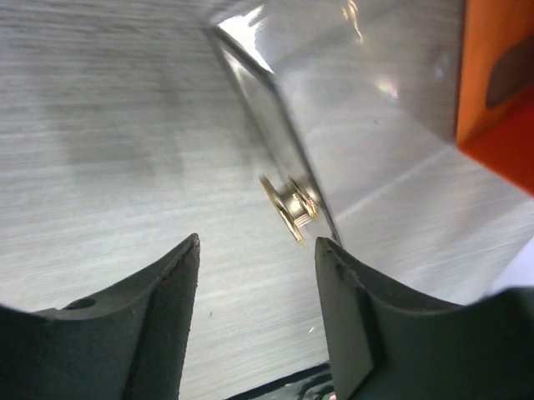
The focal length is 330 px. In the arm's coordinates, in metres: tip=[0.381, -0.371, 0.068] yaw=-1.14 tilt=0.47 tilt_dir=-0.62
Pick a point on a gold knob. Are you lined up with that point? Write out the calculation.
Gold knob: pixel (301, 208)
Where the gripper would land: (224, 185)
Error right in the image ≈ 0.026 m
Error up in the image ≈ 0.004 m
Image right, in the arm's axes = (cos(yaw), sin(yaw)) = (cos(-1.14), sin(-1.14)) = (0.418, -0.909)
Image up, in the arm's axes = (-sin(yaw), cos(yaw)) = (0.909, 0.418)
Move = error right × image right + error up × image up = 0.026 × (0.418, -0.909) + 0.004 × (0.909, 0.418) = (0.015, -0.022) m
Goal = tip + move = (0.381, -0.371) + (0.015, -0.022) = (0.396, -0.393) m
Length of the move = √(0.015² + (-0.022)²) = 0.027 m
Lined up (within 0.02 m)? 0.027 ≥ 0.02, so no
